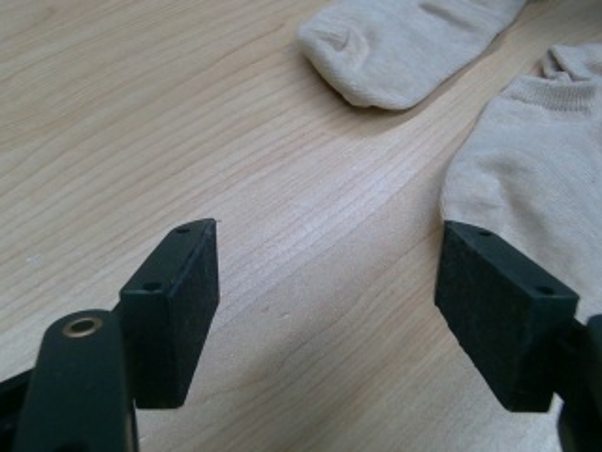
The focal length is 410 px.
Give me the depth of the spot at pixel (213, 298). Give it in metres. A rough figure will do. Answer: approximately 0.10 m
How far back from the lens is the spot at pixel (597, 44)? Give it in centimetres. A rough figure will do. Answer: approximately 21 cm
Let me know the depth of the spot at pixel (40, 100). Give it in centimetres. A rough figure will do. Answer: approximately 19 cm
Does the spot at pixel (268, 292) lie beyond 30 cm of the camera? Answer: no
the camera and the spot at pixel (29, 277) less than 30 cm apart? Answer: yes
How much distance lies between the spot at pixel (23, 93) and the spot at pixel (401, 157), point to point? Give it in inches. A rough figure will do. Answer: approximately 7 in
